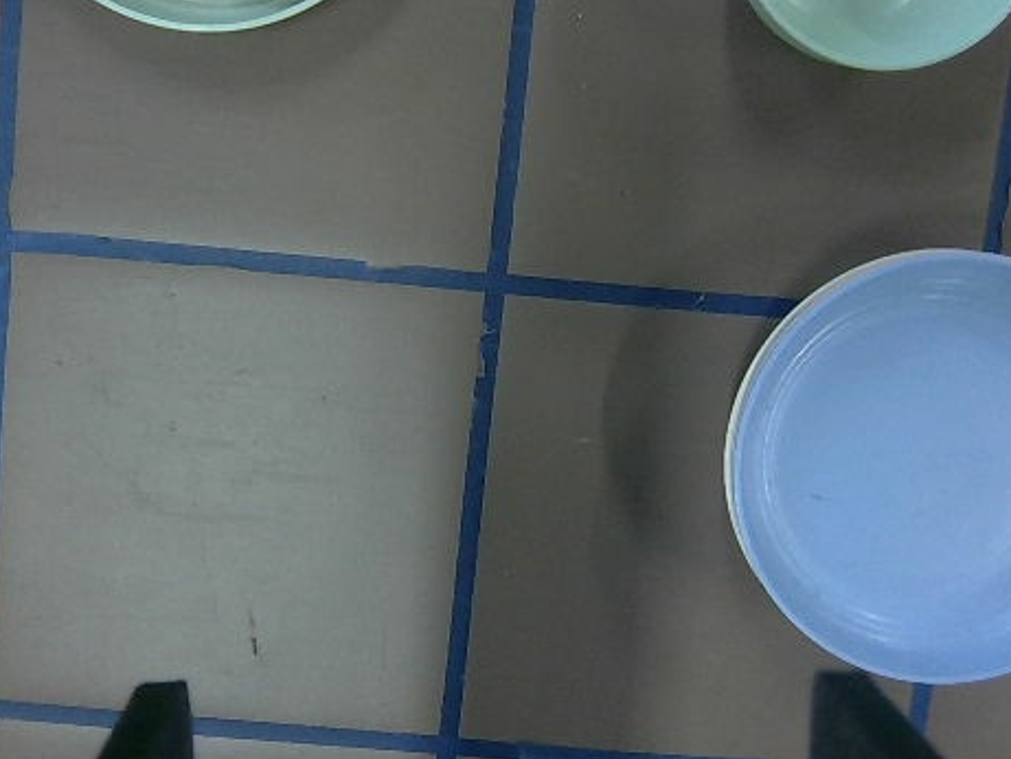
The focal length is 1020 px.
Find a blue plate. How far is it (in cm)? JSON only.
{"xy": [919, 435], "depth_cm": 50.3}
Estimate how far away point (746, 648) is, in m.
0.521
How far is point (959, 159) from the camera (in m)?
0.497
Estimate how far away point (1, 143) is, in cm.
49.1
